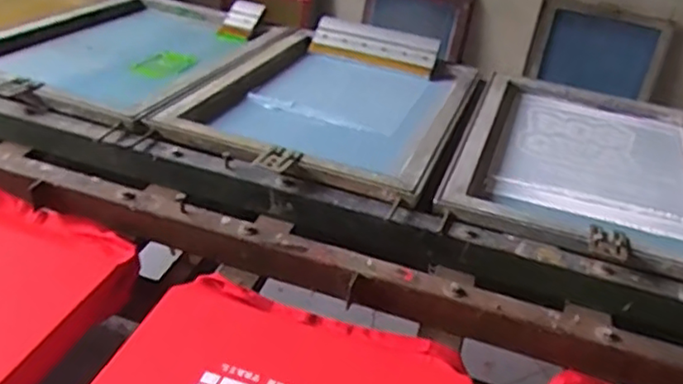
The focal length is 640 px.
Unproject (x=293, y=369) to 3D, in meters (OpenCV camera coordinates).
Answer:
(-0.056, 0.209, 0.755)

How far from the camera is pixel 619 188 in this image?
3.562 feet

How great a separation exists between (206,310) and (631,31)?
2.032 metres

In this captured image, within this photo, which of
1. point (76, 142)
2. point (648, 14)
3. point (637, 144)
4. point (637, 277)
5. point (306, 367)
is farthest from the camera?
point (648, 14)

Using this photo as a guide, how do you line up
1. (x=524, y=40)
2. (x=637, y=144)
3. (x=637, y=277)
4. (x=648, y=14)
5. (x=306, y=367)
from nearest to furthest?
(x=306, y=367) < (x=637, y=277) < (x=637, y=144) < (x=648, y=14) < (x=524, y=40)

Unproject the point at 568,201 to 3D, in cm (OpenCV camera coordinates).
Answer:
(36.4, 1.5, 102.9)

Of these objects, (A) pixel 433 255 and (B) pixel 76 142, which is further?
(B) pixel 76 142

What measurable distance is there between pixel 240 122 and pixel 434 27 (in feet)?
5.248

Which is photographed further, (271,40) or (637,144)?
(271,40)

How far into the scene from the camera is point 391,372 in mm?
762

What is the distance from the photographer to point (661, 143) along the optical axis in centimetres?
122.2

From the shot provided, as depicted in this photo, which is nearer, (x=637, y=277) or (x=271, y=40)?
(x=637, y=277)

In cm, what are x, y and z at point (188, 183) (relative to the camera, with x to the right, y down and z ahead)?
(-23.7, -1.3, 99.3)

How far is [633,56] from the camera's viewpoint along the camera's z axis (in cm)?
231.2

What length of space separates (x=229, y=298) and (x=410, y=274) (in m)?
0.238

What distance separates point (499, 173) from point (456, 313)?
364 mm

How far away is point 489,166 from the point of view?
110.7 cm

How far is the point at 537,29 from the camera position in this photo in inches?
95.59

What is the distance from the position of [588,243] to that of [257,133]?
557 mm

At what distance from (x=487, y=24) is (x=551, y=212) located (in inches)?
67.76

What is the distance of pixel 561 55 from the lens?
2.375 meters

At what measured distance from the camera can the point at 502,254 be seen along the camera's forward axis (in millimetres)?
902

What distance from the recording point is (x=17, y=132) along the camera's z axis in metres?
1.060
